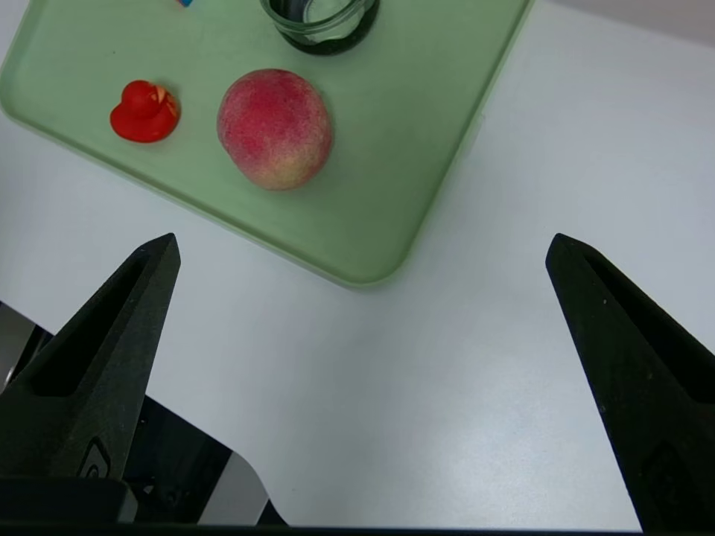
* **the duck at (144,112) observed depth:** 13.2 inches
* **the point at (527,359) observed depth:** 12.2 inches
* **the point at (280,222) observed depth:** 13.6 inches
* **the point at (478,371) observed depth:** 12.4 inches
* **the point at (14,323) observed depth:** 19.4 inches
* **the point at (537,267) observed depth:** 12.4 inches
